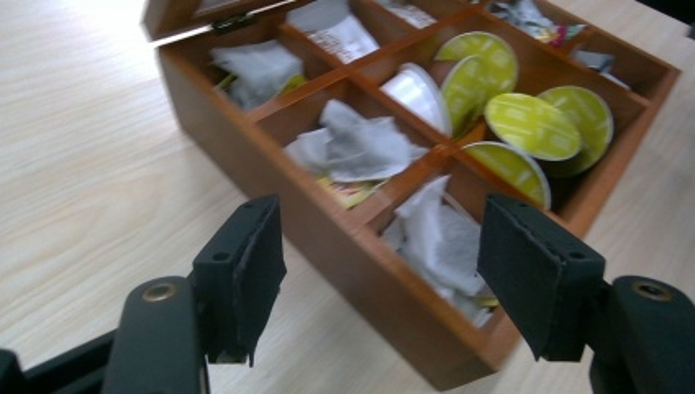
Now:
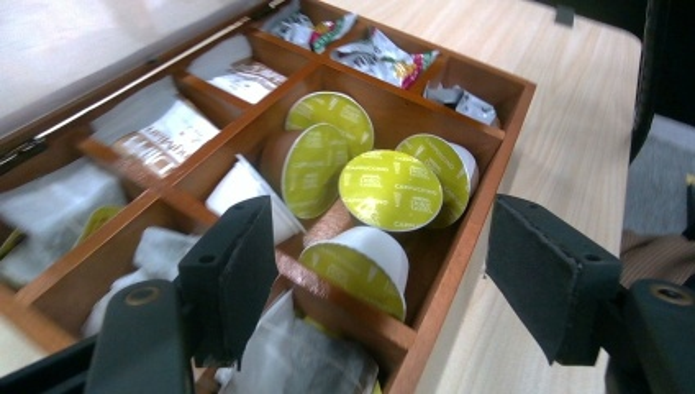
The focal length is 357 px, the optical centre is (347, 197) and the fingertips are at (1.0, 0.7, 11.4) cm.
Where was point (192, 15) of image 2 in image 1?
out of view
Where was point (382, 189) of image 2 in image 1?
[526, 123]
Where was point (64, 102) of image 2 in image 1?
out of view
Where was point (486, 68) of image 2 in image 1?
[629, 46]
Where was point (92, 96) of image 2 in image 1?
out of view
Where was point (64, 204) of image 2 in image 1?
[267, 67]
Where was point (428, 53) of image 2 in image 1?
[573, 25]
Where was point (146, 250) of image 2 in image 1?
[330, 115]
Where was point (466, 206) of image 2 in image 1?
[599, 158]
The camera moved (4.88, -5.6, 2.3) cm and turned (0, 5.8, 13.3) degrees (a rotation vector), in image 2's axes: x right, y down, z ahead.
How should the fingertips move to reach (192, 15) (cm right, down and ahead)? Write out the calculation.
Match in image 1: out of view, so can't triangulate
Depth ≈ 21.4 cm
Right of the camera = (x - centre x) · depth / focal length = (192 - 347) · 21.4 / 357 = -9.3 cm
Down from the camera = (y - centre y) · depth / focal length = (15 - 197) · 21.4 / 357 = -10.9 cm
From the fingertips = (right, down, depth) - fingertips = (-9.3, -10.9, 21.4) - (1.0, 0.7, 11.4) = (-10.3, -11.6, 10.0) cm
Between the fingers? no
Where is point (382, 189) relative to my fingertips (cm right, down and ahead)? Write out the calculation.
Match in image 1: (526, 123)
Lens distortion: small
Corrected for the turn = (526, 123) rotated by (0, -5.8, -13.3) degrees = (463, 93)
Parallax in y = 93 - 189 = -96 px
Pixels from centre = 93 - 197 = -104 px
Depth = (focal length · move down - pixels from centre · move ahead) / parallax = (357 · (-5.6) - (-104) · 2.3) / (-96) = (-1999.2 - (-239.2)) / (-96) = -1760 / (-96) = 18.3 cm
Right of the camera = (x - centre x) · depth / focal length = (382 - 347) · 18.3 / 357 = 1.8 cm
Down from the camera = (y - centre y) · depth / focal length = (189 - 197) · 18.3 / 357 = -0.4 cm
From the fingertips = (right, down, depth) - fingertips = (1.8, -0.4, 18.3) - (1.0, 0.7, 11.4) = (0.8, -1.1, 6.9) cm
Between the fingers? no
